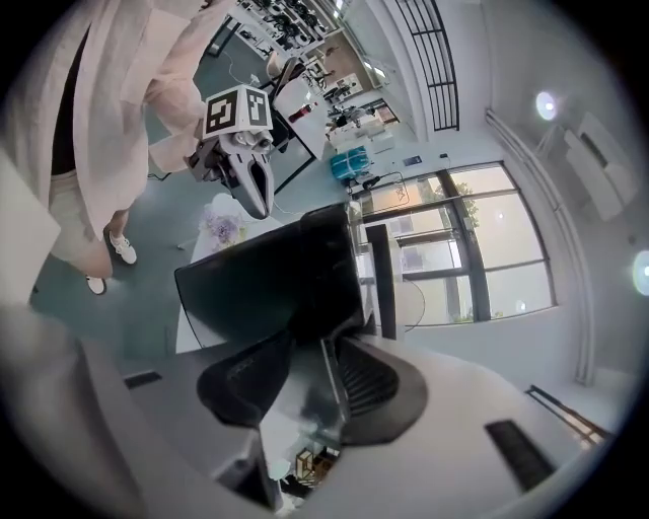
the door at (274,284) ↔ pixel (292,210) distance = 7.0 feet
distance between pixel (399,231) and pixel (312,163) = 8.1 feet
farther item, pixel (398,224) vs the door at (274,284) = Pixel (398,224)
pixel (410,179) observed depth = 11.3 feet
pixel (410,179) → pixel (398,224) length = 4.5 feet
pixel (409,155) observed depth = 10.9 feet
pixel (454,257) camera range = 8.2 feet
